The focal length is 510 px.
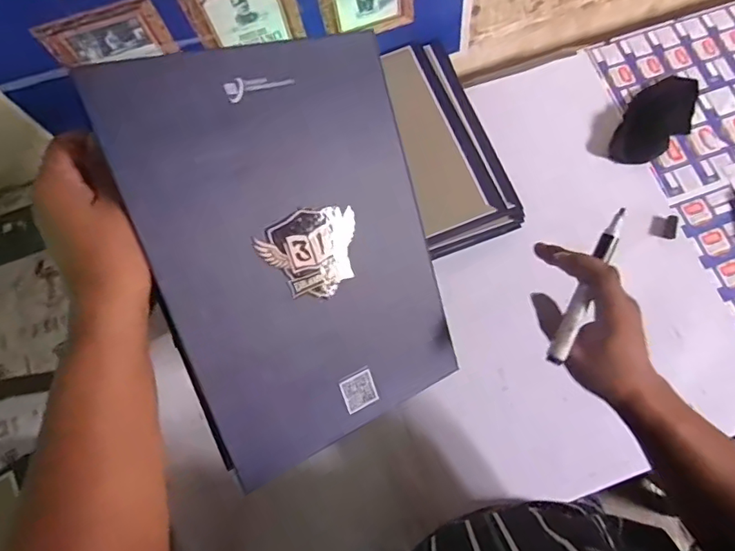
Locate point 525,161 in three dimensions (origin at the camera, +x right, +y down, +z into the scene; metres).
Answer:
(0.251, -0.179, 0.781)

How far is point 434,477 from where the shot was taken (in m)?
0.60

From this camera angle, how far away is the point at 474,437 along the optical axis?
623 mm

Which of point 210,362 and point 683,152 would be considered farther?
point 683,152

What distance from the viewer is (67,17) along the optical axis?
0.57m

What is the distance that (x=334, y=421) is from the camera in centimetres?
41.9

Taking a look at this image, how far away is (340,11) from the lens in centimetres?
66.3

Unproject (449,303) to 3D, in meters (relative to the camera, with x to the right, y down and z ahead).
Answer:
(0.109, 0.037, 0.656)

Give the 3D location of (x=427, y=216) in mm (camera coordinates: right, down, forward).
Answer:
(85, -81, 705)

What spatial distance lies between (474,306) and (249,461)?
1.174ft

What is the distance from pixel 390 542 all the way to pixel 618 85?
72.3 centimetres

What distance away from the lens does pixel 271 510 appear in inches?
24.27

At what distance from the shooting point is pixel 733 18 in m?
0.76

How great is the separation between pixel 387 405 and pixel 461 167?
376 mm

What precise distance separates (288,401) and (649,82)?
72.0 centimetres

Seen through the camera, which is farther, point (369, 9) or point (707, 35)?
point (707, 35)

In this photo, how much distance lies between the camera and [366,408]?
428mm

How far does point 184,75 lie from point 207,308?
0.522 feet

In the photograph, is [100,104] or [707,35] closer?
[100,104]

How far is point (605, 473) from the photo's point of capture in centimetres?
56.8

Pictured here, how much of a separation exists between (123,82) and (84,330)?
15.7cm

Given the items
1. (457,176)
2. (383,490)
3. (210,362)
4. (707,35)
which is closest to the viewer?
(210,362)

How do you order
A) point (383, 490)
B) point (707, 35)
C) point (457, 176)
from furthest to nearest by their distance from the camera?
point (707, 35)
point (457, 176)
point (383, 490)
